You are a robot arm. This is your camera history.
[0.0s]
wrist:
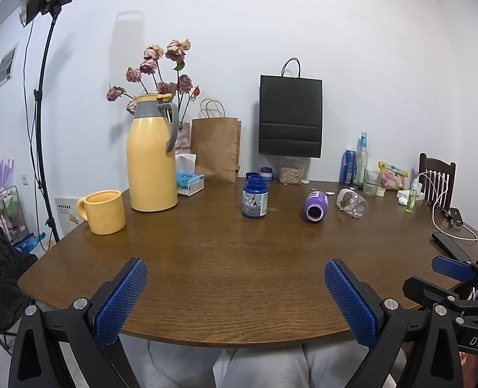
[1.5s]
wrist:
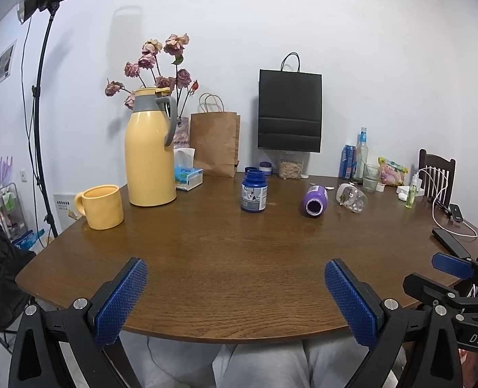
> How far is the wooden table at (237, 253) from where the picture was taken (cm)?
35.2 cm
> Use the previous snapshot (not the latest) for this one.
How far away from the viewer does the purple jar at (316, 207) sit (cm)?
49.8 cm
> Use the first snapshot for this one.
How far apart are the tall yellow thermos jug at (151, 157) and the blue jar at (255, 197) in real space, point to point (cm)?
27.2 cm
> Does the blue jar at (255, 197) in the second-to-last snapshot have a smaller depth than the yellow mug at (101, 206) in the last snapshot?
no
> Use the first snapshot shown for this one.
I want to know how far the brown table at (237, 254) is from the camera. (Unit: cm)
36.8 cm
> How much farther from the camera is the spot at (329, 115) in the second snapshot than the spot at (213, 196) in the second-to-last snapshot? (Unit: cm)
19.1 cm
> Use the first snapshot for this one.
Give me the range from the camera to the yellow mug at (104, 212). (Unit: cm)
37.7 cm
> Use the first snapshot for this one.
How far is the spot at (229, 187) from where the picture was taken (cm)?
77.7 cm
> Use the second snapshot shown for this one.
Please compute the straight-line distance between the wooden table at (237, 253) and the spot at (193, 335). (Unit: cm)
17.6 cm
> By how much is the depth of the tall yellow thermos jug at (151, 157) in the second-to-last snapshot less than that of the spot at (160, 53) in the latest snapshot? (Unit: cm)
27.1 cm
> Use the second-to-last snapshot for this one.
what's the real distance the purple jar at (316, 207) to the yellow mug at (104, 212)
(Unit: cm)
49.3 cm
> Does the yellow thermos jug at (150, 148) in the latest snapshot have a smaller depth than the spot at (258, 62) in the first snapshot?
yes
